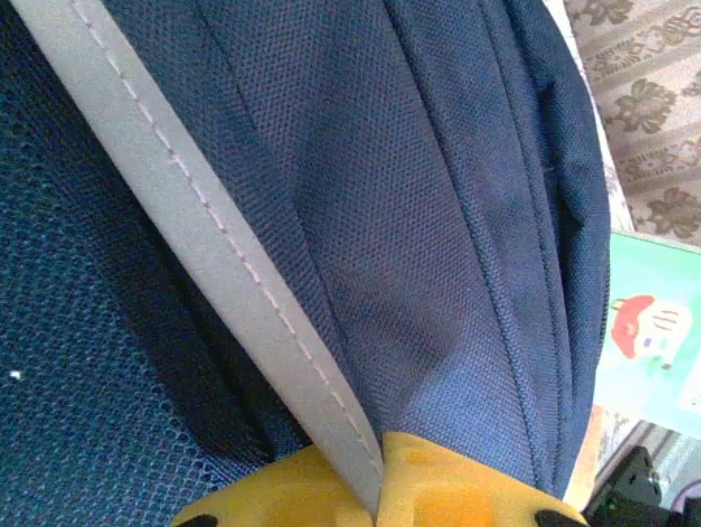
Q1. Quick one: the spot at pixel column 561, row 82 or the spot at pixel column 94, row 491, which is farther out from the camera?
A1. the spot at pixel column 561, row 82

Q2. the depth at the spot at pixel column 688, row 263? Use centimetres.
A2. 23.7 cm

Q3. Give the 3D distance separating the spot at pixel column 406, row 506 and the spot at pixel column 258, row 268. Use centimetres.
A3. 3.5 cm

Q4. I want to know how far the spot at pixel column 561, row 82 is from the spot at pixel column 57, row 514. Use centimetres.
A4. 14.9 cm

Q5. Let me know the depth of the spot at pixel column 221, row 245. Use centimetres.
A5. 6.3 cm

Q6. How much distance lies between the spot at pixel column 221, row 245 and the spot at pixel column 688, row 263, point to point? Use centimetres.
A6. 24.9 cm

Q7. Is the camera more than 10 cm away from the spot at pixel column 406, row 506? Yes or no?
A7. no

